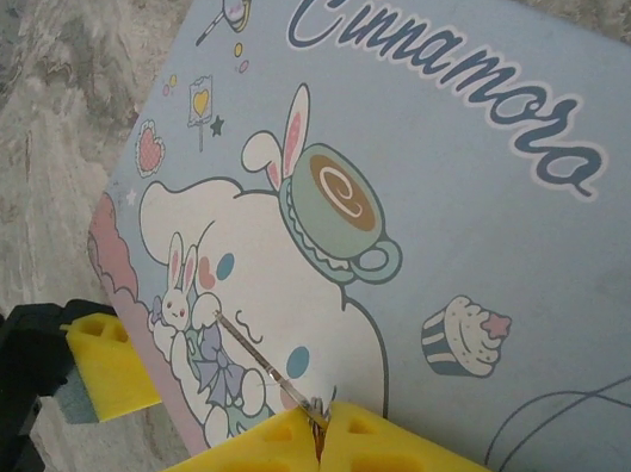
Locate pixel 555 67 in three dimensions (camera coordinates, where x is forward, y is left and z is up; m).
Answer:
(0.084, -0.043, 0.030)

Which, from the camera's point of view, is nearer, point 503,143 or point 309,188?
point 503,143

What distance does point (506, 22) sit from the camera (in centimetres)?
9.1

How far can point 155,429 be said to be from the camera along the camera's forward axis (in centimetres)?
25.3

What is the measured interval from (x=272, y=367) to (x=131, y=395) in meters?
0.103

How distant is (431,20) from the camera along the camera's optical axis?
10.0cm

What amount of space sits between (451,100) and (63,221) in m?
0.345

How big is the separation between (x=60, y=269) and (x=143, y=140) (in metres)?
0.244

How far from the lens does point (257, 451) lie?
0.071 m

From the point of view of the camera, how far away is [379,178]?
0.101m

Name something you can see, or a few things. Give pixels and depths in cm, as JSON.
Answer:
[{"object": "key", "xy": [259, 358], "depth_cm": 11.4}]

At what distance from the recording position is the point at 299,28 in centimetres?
12.2

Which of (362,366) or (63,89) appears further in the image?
(63,89)

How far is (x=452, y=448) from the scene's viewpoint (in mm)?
84

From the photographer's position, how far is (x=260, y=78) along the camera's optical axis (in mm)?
128

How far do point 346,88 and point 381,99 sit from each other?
10 millimetres

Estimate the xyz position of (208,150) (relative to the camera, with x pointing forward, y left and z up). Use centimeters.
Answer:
(13.6, 3.1, 2.5)

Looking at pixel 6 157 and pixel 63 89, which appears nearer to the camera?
pixel 63 89
